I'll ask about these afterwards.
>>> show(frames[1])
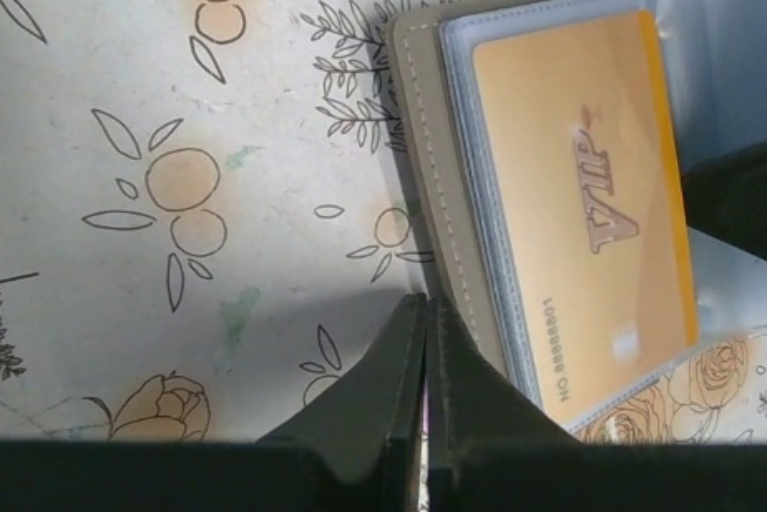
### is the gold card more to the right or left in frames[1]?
Right.

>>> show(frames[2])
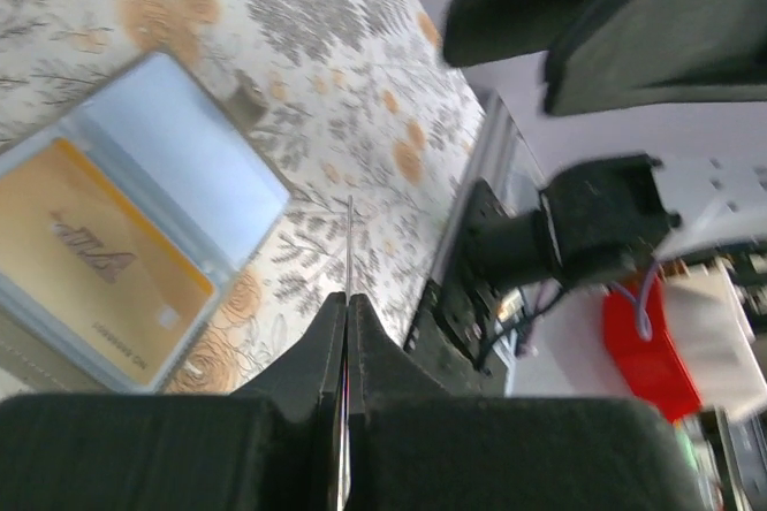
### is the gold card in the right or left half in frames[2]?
Left.

